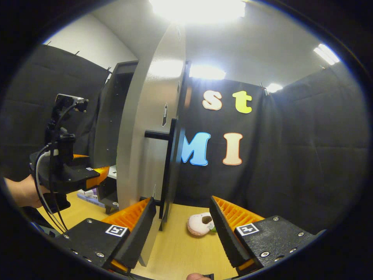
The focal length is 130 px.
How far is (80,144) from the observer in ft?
2.527

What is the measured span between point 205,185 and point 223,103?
0.793 m

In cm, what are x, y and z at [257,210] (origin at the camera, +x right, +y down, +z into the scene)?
(58.0, 63.5, 72.3)

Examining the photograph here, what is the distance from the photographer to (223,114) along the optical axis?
1018 mm

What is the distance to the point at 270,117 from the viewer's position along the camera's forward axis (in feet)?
2.944

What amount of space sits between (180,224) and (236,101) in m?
1.172

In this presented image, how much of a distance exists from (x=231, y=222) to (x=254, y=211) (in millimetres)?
1021

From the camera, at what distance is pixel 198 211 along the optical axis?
711 mm

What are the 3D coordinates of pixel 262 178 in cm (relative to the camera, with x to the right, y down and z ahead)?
(60.4, 33.5, 81.3)

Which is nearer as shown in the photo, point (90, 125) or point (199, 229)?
point (199, 229)

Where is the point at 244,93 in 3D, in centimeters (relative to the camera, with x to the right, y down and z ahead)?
(57.1, -51.6, 104.5)

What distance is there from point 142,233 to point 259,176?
101.8cm

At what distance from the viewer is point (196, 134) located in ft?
3.148

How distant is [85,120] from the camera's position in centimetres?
80.5

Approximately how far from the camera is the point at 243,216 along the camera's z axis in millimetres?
82

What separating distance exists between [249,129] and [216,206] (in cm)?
103.3

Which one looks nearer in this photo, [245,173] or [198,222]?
[198,222]

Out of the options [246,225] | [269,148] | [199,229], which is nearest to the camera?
[246,225]

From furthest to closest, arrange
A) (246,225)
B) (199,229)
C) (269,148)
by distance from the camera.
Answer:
(269,148), (199,229), (246,225)

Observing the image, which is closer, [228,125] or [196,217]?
[196,217]

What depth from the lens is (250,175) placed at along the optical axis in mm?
914

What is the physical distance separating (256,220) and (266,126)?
107.8 centimetres

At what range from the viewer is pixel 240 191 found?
0.891m
